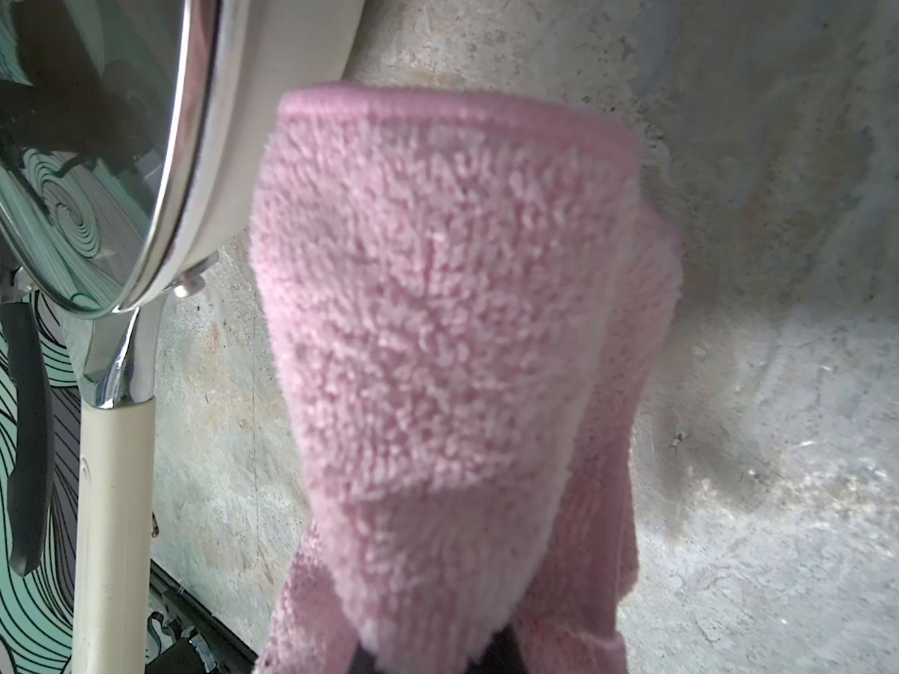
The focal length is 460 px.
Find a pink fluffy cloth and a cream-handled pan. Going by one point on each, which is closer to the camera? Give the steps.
Pink fluffy cloth: at (469, 256), depth: about 5.6 cm
Cream-handled pan: at (169, 74), depth: about 9.3 cm
Depths: 5.6 < 9.3
Answer: pink fluffy cloth
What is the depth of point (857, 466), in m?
0.113
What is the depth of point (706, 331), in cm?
12.7
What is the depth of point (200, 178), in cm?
10.7
